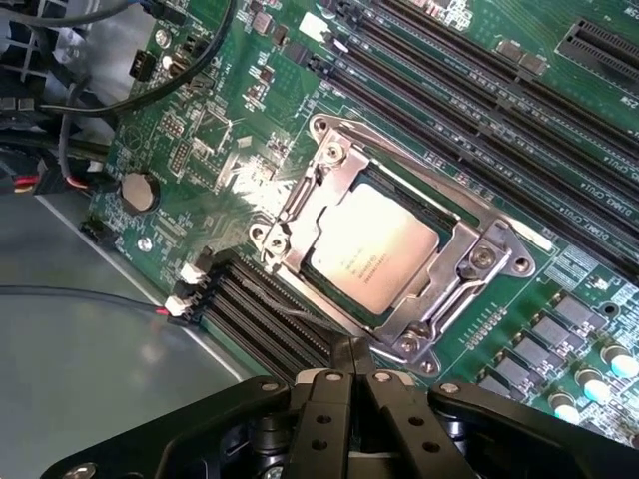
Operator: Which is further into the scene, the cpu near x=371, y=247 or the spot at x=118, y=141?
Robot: the spot at x=118, y=141
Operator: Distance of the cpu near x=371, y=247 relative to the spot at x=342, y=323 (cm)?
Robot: ~3.9 centimeters
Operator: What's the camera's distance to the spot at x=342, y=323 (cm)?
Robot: ~17.3 centimeters
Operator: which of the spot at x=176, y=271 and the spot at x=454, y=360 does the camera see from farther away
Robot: the spot at x=176, y=271
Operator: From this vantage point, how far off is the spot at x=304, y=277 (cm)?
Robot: ~17.2 centimeters
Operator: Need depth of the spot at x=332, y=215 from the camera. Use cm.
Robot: ~15.9 centimeters
